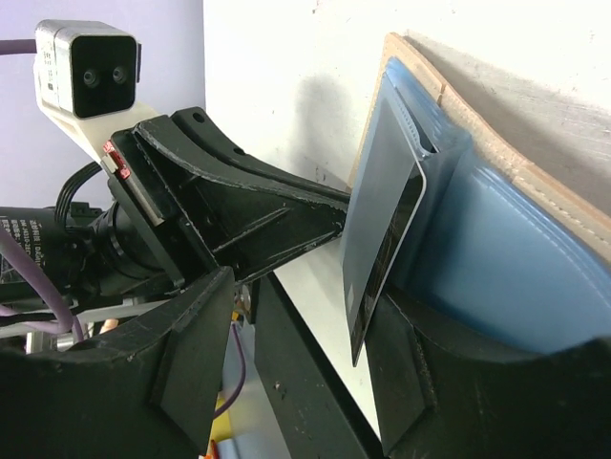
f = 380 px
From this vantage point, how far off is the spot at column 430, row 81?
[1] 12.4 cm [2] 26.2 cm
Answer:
1
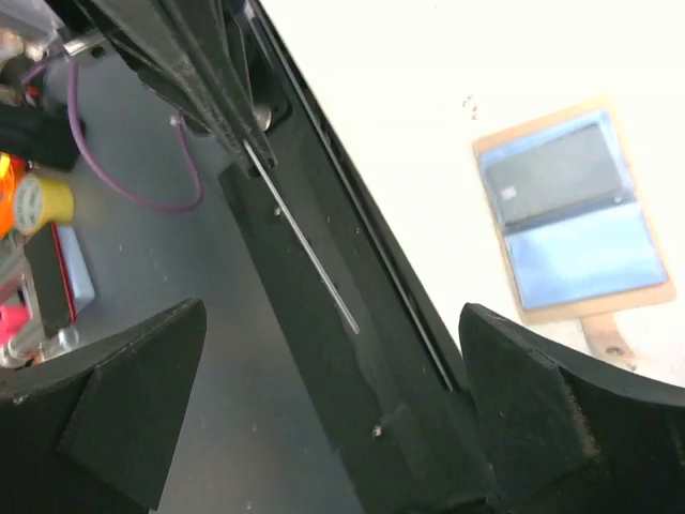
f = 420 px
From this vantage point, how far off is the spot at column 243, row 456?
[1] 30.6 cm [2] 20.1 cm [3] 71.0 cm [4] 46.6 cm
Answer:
4
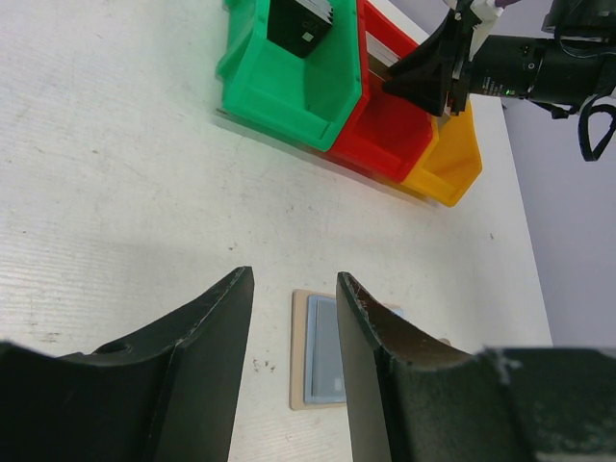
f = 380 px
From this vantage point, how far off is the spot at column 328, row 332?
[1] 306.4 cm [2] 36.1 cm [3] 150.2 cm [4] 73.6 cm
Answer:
2
